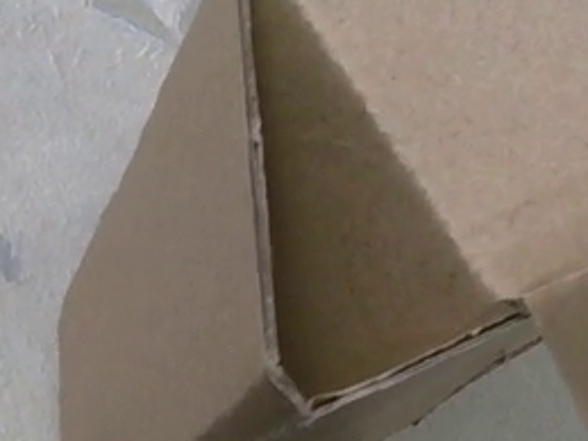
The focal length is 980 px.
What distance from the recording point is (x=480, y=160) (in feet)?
0.328

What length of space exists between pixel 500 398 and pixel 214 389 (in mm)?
112

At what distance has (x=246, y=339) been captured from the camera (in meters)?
0.097

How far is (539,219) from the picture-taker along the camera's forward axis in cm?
9.9

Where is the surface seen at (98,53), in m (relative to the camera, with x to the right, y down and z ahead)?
(-0.045, -0.038, 0.225)

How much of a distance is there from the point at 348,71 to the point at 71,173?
0.115 meters

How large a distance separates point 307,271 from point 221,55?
2.5 cm

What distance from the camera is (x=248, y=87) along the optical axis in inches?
4.06

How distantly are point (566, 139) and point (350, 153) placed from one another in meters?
0.024

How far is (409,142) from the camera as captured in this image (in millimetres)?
97

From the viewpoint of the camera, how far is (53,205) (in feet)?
0.643

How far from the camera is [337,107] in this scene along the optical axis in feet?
0.327

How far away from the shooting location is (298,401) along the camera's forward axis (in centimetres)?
9.4

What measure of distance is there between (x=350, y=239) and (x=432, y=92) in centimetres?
1.7

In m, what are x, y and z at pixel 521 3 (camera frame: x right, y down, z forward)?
(0.026, -0.025, 0.116)

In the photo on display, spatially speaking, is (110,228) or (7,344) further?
(7,344)

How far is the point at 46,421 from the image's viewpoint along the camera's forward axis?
0.549 feet

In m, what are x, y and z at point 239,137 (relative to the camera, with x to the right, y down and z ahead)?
(-0.006, -0.009, 0.103)

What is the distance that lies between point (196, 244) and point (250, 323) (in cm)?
1.8
